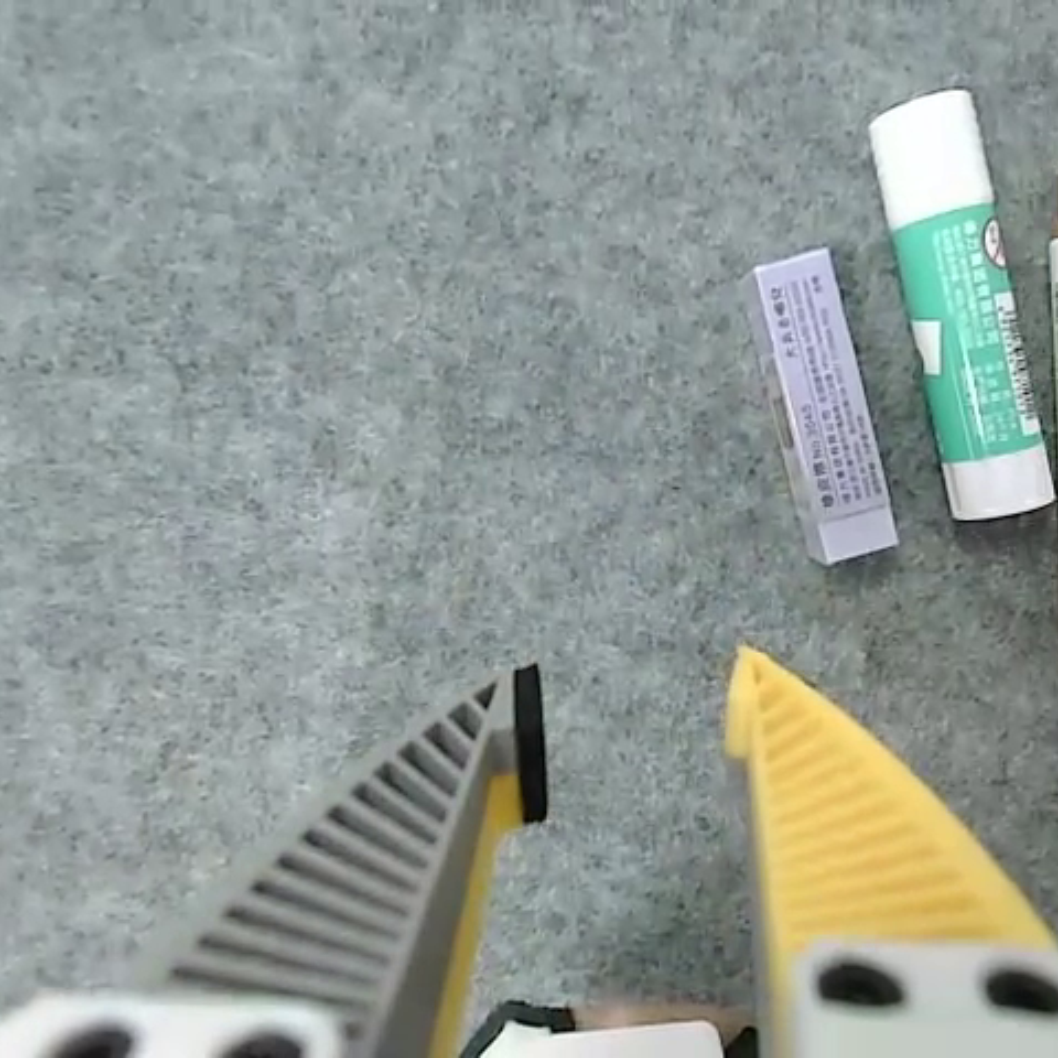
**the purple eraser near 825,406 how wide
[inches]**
0.7 inches

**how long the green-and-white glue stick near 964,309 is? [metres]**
0.080 metres

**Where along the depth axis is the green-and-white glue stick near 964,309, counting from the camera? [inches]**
7.4 inches

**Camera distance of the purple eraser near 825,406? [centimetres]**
19.1 centimetres

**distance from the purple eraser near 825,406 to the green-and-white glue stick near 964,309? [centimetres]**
3.1 centimetres

